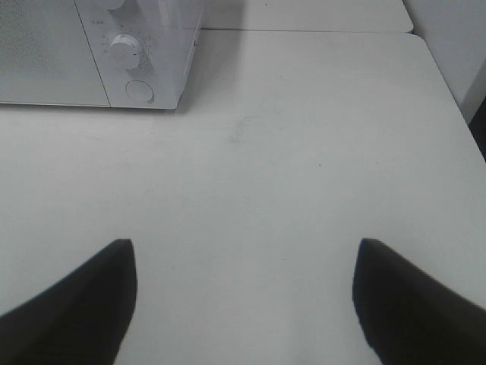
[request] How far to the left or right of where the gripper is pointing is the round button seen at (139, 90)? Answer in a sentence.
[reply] The left-right offset of the round button seen at (139, 90) with respect to the end effector is 13 cm left.
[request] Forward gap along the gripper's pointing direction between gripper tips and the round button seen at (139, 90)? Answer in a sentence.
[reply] Depth-wise, along the approach, the round button seen at (139, 90) lies in front of the fingers by 41 cm.
